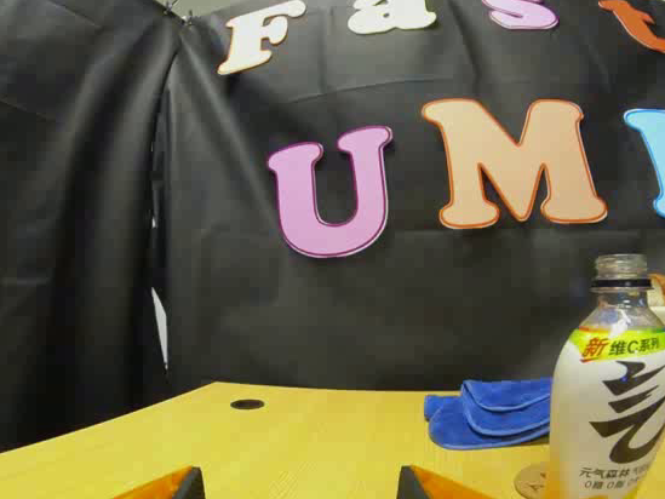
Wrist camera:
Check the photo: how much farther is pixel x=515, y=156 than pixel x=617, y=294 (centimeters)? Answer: 64.8 cm
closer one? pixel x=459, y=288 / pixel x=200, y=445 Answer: Pixel x=200, y=445
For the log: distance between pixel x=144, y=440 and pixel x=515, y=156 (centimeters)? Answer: 95.1 cm
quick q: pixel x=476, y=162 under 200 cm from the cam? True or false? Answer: True
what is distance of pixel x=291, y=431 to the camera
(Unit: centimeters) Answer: 51.4 cm
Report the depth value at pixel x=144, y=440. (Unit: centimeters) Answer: 44.4 cm
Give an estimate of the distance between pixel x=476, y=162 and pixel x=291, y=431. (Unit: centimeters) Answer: 72.9 cm
